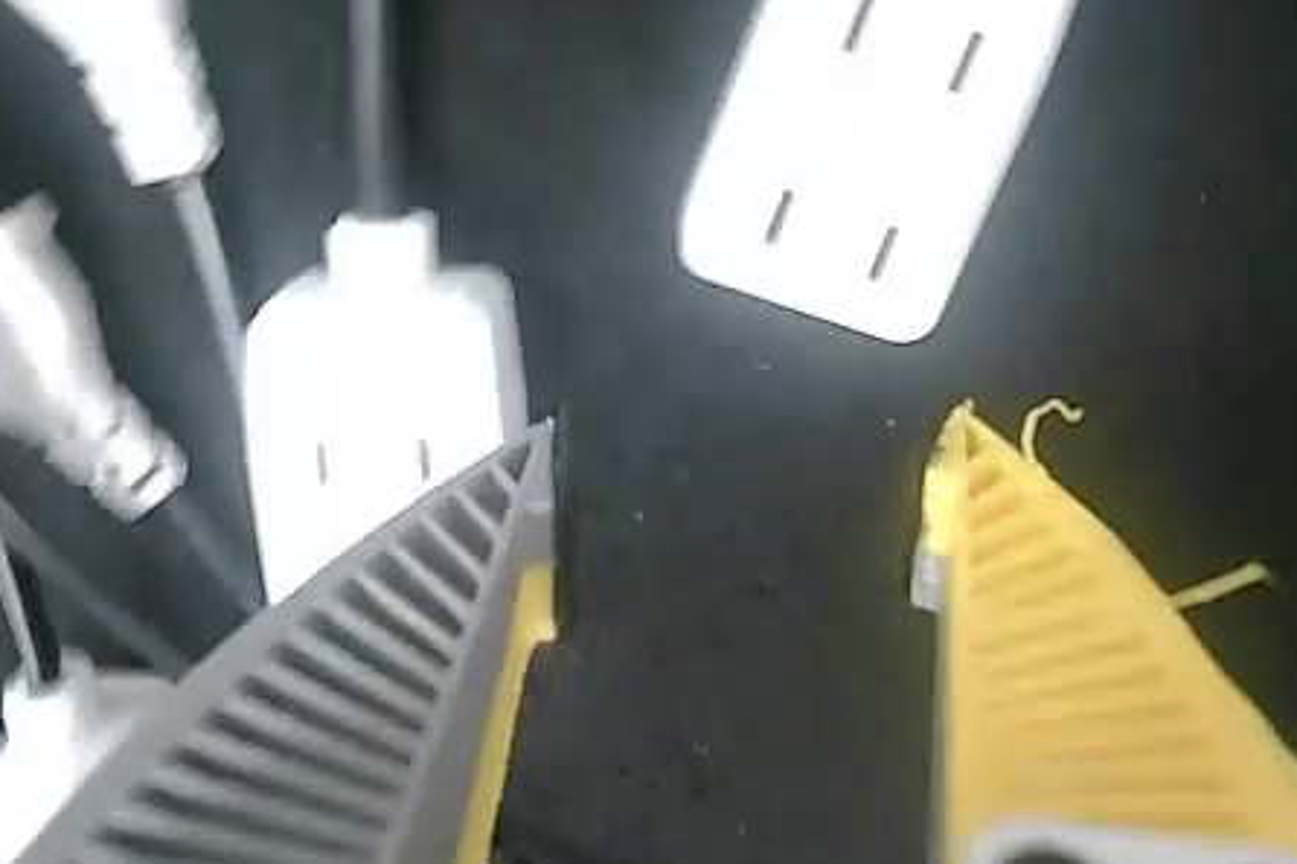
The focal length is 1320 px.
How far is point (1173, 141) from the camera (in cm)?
15.0
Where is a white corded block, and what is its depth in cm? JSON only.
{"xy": [382, 359], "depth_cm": 14.0}
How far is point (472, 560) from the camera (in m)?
0.110
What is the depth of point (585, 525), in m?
0.165
